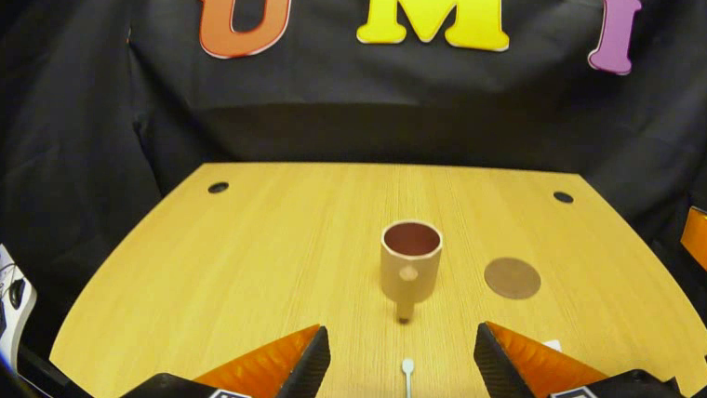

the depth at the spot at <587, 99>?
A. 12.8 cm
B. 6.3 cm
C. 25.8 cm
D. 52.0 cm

D. 52.0 cm

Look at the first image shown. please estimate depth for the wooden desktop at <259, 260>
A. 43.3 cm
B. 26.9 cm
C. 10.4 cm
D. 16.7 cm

A. 43.3 cm

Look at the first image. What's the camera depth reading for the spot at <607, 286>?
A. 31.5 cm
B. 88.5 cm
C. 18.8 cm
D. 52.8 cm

A. 31.5 cm

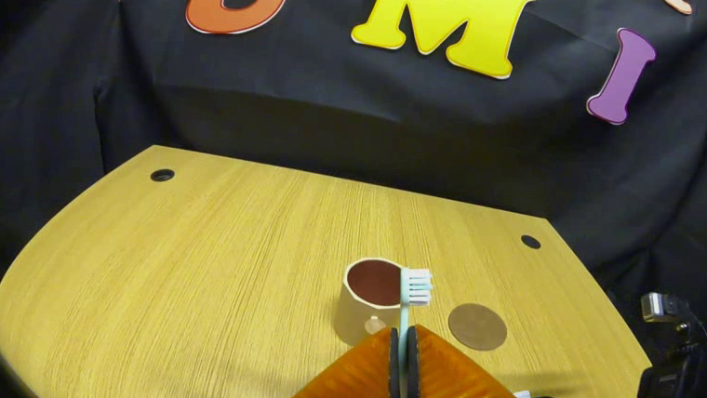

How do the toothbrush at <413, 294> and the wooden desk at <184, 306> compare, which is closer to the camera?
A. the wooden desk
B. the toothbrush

B. the toothbrush

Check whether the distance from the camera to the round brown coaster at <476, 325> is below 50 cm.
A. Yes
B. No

A. Yes

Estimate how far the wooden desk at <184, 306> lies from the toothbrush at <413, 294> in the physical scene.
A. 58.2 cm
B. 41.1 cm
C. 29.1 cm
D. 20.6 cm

C. 29.1 cm

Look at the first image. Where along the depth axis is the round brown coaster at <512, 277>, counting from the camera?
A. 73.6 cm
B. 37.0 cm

B. 37.0 cm

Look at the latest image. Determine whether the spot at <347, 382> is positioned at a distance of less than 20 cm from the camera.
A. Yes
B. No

A. Yes

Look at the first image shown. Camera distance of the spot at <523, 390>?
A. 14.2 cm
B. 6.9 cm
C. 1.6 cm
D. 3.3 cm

B. 6.9 cm

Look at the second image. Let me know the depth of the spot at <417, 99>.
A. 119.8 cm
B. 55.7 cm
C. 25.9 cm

B. 55.7 cm

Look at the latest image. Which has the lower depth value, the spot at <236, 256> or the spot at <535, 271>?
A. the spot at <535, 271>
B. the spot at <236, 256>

B. the spot at <236, 256>

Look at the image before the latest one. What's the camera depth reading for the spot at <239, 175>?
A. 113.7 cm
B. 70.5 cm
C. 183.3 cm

B. 70.5 cm

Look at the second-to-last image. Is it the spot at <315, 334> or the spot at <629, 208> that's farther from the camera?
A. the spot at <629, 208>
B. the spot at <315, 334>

A. the spot at <629, 208>

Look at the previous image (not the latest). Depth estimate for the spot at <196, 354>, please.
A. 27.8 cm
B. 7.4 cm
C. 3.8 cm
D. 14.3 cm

A. 27.8 cm

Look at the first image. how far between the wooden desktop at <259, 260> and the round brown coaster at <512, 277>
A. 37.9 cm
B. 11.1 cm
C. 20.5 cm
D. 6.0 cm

A. 37.9 cm

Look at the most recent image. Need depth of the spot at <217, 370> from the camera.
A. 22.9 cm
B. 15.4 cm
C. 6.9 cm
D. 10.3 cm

A. 22.9 cm

